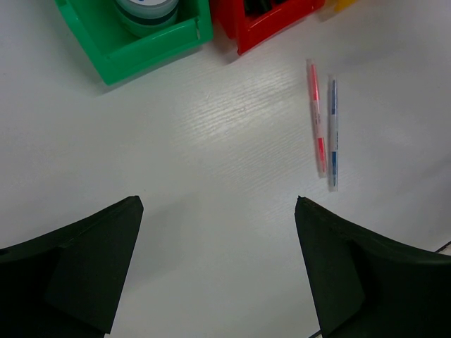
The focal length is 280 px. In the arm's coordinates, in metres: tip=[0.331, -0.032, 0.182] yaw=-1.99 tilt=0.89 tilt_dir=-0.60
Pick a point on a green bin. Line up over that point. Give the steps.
Green bin: at (106, 53)
Spot straight below the gripper: (188, 184)
Error right in the picture ≈ -0.079 m
Error up in the picture ≈ 0.125 m
Picture right, in the arm's axes = (cos(yaw), sin(yaw)) = (cos(-1.99), sin(-1.99)) = (-0.407, -0.913)
Picture up, in the arm's axes = (-sin(yaw), cos(yaw)) = (0.913, -0.407)
Move = error right * picture right + error up * picture up = -0.079 * (-0.407, -0.913) + 0.125 * (0.913, -0.407) = (0.146, 0.021) m
Goal = tip + move = (0.331, -0.032) + (0.146, 0.021) = (0.477, -0.011) m
Length of the move = sqrt(0.146^2 + 0.021^2) = 0.148 m
Already lined up (within 0.02 m)? 0.148 >= 0.02, so no
